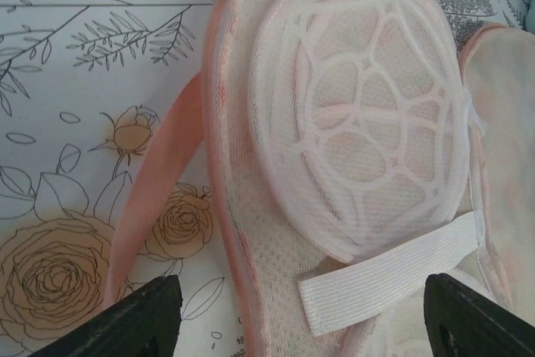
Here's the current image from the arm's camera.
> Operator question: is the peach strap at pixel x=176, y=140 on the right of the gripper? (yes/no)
No
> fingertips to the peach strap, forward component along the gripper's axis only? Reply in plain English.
Looks like 5.2 cm.
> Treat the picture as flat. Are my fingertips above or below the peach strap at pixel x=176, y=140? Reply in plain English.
In the picture, the fingertips are below the peach strap at pixel x=176, y=140.
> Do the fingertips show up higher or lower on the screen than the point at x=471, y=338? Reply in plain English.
In the image, the fingertips appear higher than the point at x=471, y=338.
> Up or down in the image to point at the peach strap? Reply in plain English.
That's a move up.
